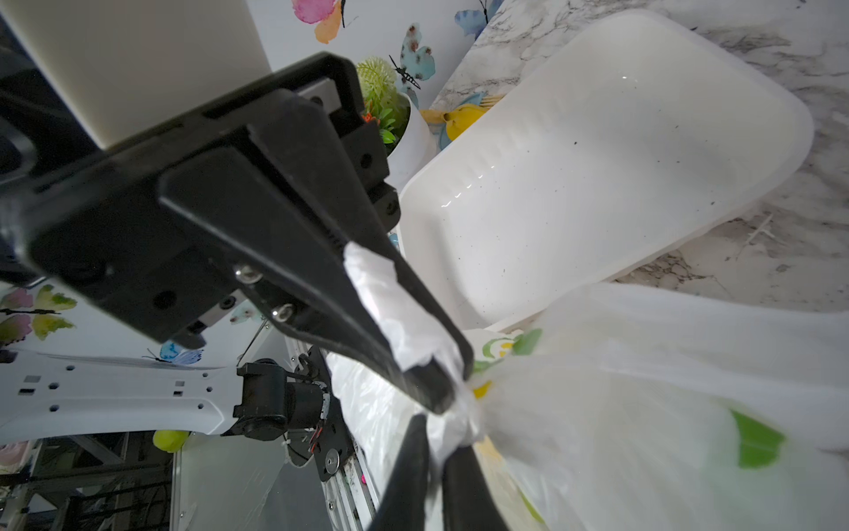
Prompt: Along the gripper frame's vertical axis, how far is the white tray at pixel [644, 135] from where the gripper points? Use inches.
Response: up: 2.4 in

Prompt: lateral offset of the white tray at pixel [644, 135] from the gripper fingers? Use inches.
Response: right: 9.2 in

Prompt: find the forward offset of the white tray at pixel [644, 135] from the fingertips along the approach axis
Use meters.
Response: 0.288 m

